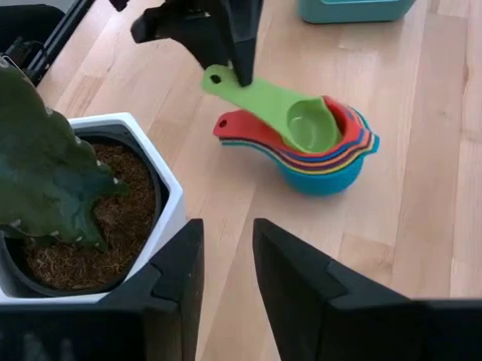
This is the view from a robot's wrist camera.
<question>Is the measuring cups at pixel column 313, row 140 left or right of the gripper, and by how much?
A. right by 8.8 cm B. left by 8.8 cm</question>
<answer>A</answer>
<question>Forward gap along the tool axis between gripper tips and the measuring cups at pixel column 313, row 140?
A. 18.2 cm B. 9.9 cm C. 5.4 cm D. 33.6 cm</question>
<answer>A</answer>
